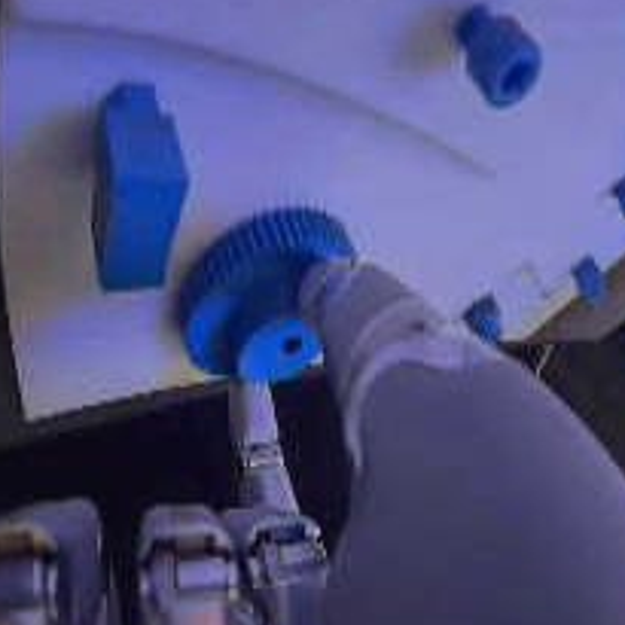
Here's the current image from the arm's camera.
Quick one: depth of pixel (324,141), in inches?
roughly 4.0 in

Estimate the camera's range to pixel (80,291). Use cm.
roughly 10.2 cm

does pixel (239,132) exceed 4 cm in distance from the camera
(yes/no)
yes

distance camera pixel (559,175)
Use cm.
roughly 16.0 cm

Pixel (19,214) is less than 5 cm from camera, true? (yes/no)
no

